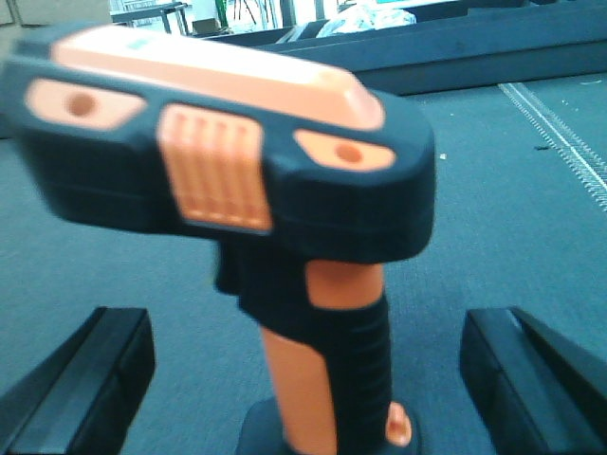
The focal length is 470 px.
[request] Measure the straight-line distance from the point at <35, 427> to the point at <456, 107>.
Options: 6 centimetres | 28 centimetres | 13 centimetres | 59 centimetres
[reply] 59 centimetres
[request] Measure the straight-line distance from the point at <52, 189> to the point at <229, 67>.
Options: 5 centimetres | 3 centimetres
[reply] 5 centimetres
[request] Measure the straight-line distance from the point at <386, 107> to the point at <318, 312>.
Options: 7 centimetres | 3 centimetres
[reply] 7 centimetres
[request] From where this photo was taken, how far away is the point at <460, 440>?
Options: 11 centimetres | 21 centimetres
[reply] 21 centimetres
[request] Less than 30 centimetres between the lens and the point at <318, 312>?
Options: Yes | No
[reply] Yes
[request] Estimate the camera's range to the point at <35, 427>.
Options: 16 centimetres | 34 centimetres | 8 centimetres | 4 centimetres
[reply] 8 centimetres
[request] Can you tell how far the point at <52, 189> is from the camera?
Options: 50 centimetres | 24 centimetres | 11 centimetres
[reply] 11 centimetres
